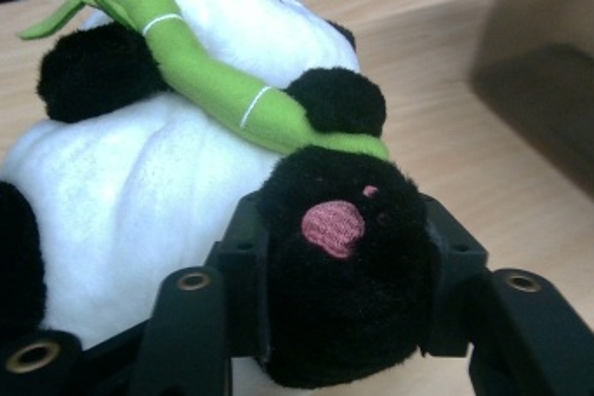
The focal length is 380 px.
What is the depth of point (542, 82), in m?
0.29
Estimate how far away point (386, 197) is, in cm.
8.2
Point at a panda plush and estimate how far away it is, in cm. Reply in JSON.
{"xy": [63, 237], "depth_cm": 10.4}
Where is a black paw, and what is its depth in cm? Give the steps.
Location: (339, 205)
Opposite edges: (268, 269), (429, 261)
Apparent span = √((429 − 268)² + (269 − 261)²) = 161 px
Physical span ≈ 3.5 cm
Depth = focal length × physical span ÷ apparent span = 380 × 3.5 ÷ 161 = 8.3 cm
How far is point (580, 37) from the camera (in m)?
0.32
